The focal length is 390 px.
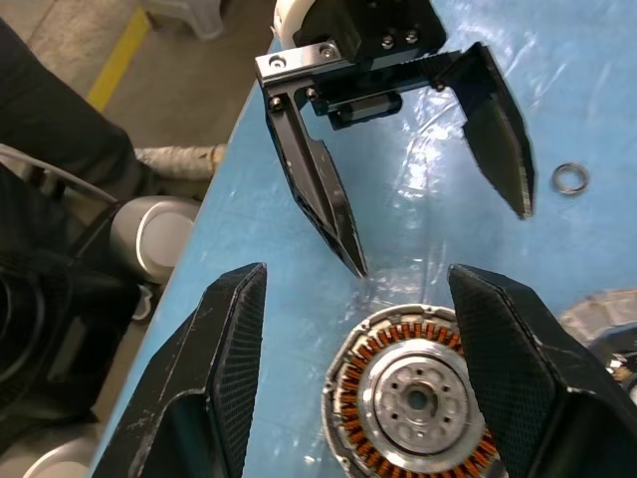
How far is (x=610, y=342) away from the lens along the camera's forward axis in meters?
0.162

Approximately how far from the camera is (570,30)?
292mm

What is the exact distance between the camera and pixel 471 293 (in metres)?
0.092

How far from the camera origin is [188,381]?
0.200 ft

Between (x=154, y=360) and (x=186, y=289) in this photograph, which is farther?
(x=186, y=289)

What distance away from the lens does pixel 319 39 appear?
16.2 cm

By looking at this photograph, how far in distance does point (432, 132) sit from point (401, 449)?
0.203 metres

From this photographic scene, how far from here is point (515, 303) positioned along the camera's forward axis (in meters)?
0.075

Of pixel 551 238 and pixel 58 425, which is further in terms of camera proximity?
pixel 58 425

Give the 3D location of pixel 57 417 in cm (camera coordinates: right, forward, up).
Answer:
(-22.0, 32.8, -15.0)

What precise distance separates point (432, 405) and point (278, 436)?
95 millimetres

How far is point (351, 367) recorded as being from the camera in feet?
0.657

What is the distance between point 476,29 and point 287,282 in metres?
0.244

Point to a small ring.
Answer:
[569,178]

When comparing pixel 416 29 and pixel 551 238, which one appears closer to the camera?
pixel 416 29

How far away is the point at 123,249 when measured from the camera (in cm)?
37.2

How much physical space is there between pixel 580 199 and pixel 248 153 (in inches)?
9.01

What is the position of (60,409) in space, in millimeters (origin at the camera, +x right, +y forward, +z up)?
(-216, 325, -142)
